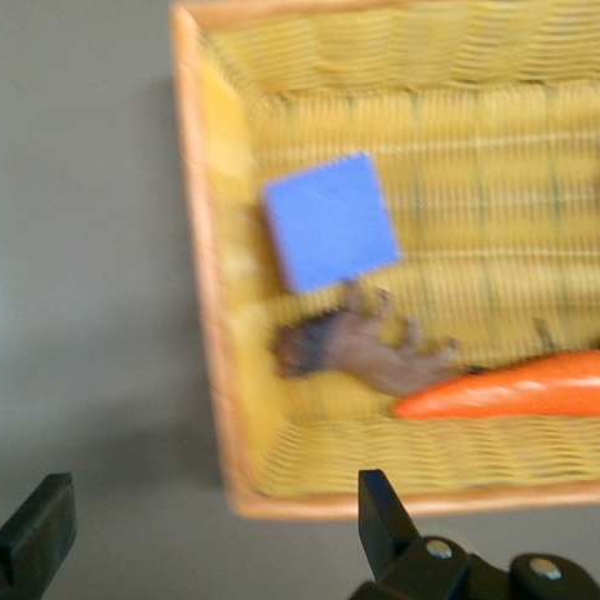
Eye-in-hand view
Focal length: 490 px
* **gripper-frame in-plane gripper move to the purple cube (metres):** right 0.054; up 0.091
* **TCP line-up move for the brown basket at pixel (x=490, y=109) (metres):** right 0.170; up 0.167
* **Euclidean distance to the carrot from fingertips (metres):** 0.251
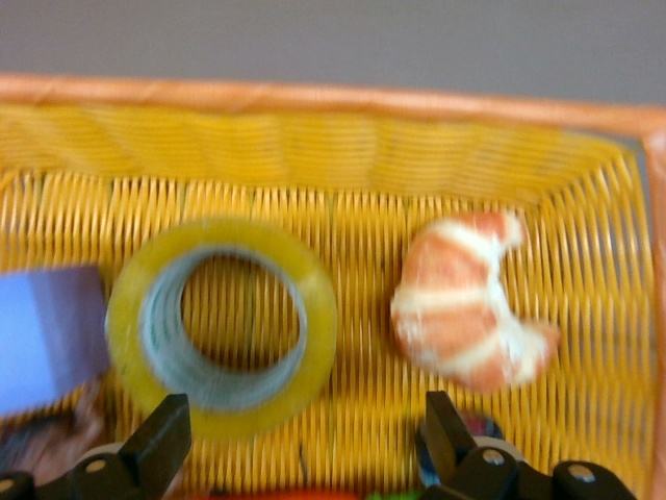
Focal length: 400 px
* **gripper-frame in-plane gripper move to the yellow tray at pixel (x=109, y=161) (metres):** left 0.111; up 0.102
* **TCP line-up move for the tape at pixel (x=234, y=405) (metres):** left 0.041; down 0.024
* **Euclidean distance to the croissant from fingertips (metres):** 0.083
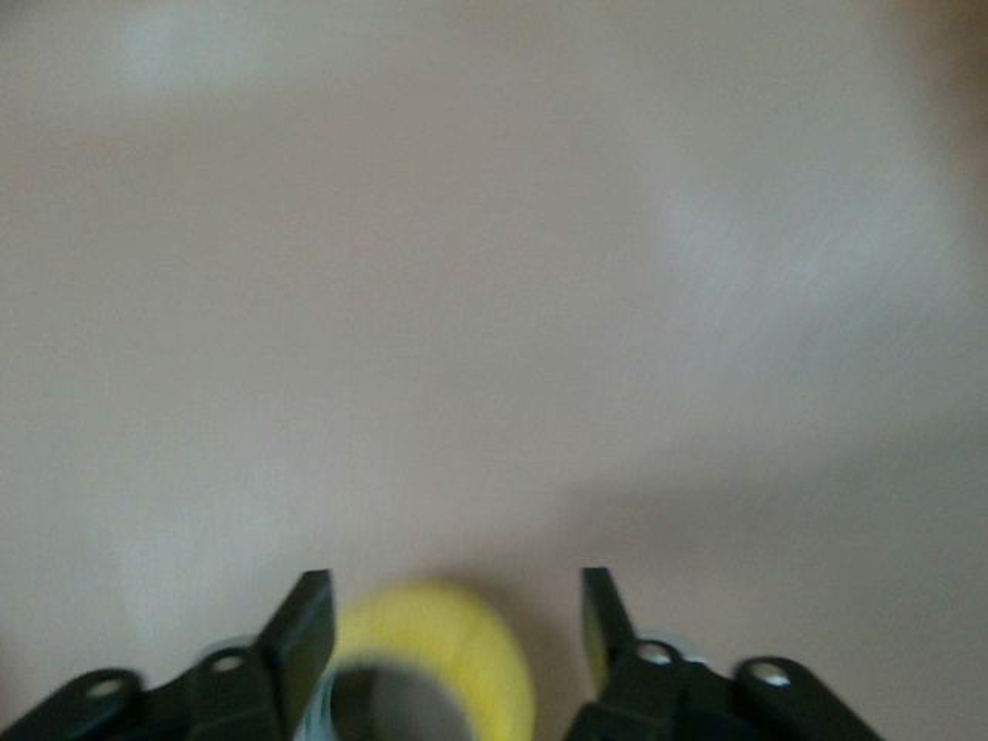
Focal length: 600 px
* **gripper-frame in-plane gripper move to the tape (metres):** left 0.014; down 0.046
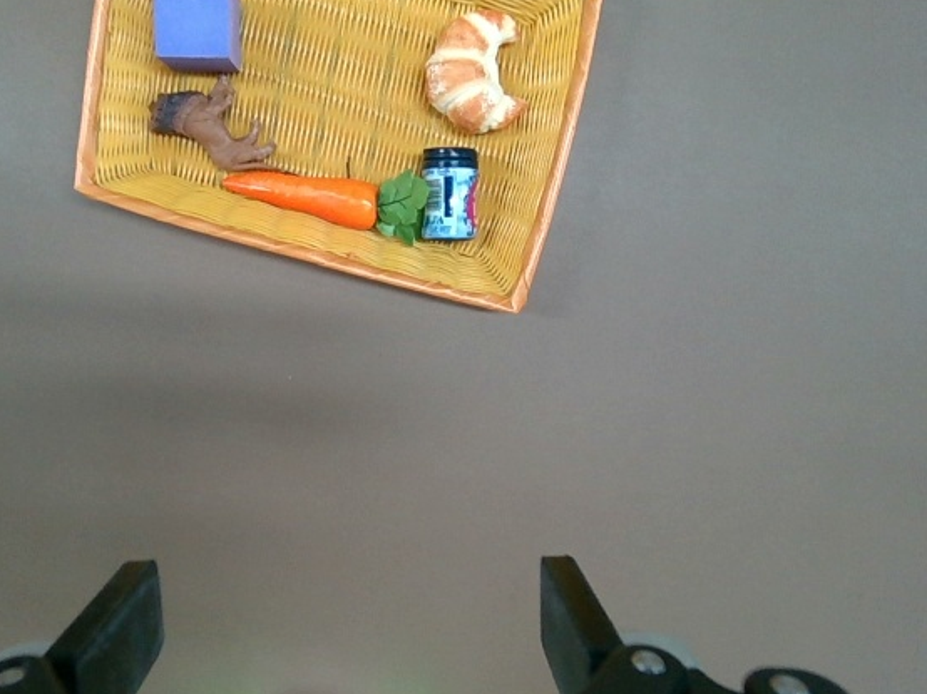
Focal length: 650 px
* **gripper-frame in-plane gripper move to the carrot (metres):** left 0.029; up 0.125
